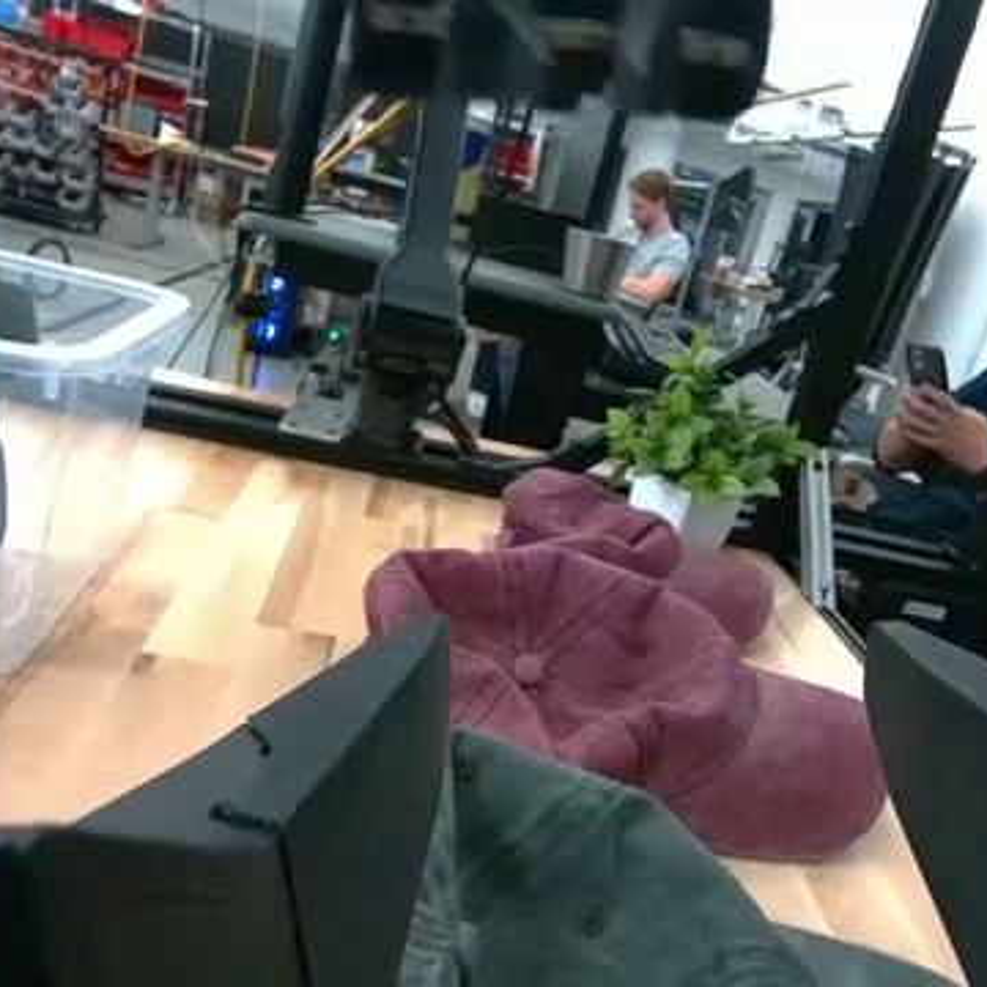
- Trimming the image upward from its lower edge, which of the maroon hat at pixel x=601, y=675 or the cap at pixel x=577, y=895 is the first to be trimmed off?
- the cap
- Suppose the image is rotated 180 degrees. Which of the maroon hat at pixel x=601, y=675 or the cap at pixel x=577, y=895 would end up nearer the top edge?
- the cap
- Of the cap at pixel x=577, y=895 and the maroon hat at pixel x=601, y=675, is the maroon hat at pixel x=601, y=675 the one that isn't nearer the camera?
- yes
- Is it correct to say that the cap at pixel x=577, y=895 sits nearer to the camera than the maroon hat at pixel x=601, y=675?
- yes
